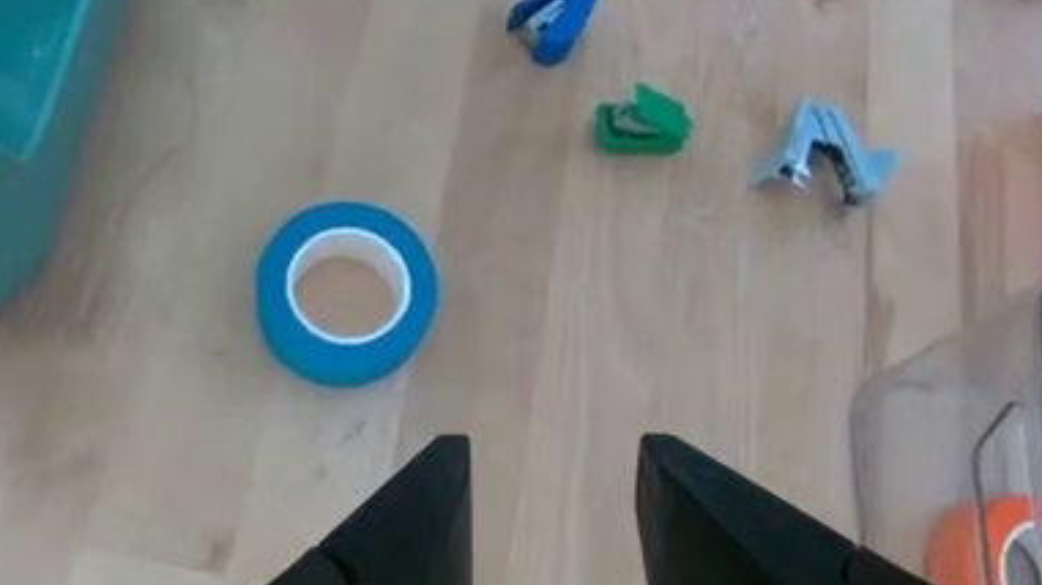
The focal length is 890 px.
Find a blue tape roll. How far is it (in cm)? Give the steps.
Location: (348, 230)
Edges: (348, 203), (348, 386)
Size in the image = 386 - 203 = 183 px
Physical size ≈ 6.4 cm
Distance from the camera = focal length · physical size / size in the image = 890 · 6.4 / 183 = 31.1 cm
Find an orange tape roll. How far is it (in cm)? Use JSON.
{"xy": [964, 564], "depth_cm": 33.4}
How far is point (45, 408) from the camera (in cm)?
29.3
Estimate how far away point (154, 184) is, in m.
0.325
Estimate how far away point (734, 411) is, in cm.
34.9
